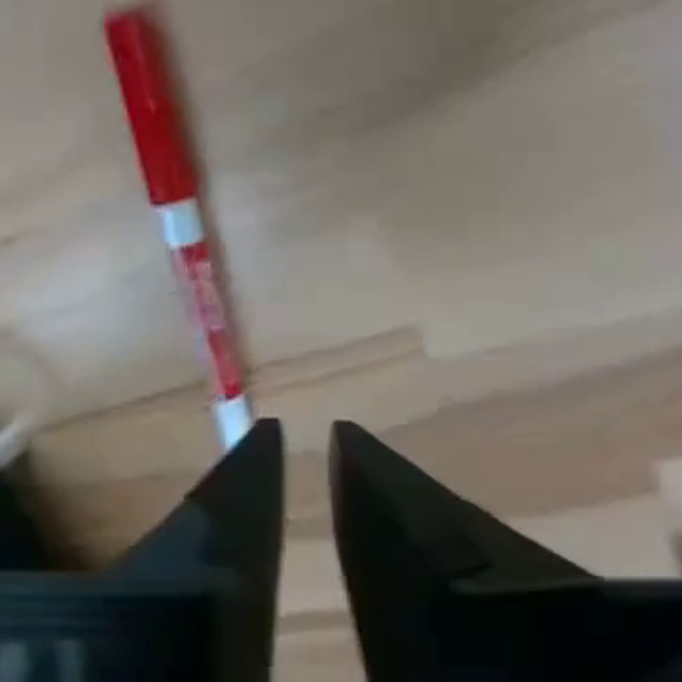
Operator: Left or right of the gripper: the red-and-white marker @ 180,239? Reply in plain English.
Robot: Relative to the gripper, the red-and-white marker @ 180,239 is on the left.
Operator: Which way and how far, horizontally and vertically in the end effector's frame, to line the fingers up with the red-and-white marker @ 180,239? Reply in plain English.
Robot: The in-plane displacement from the gripper axis to the red-and-white marker @ 180,239 amounts to 1.3 inches to the left and 1.0 inches up.
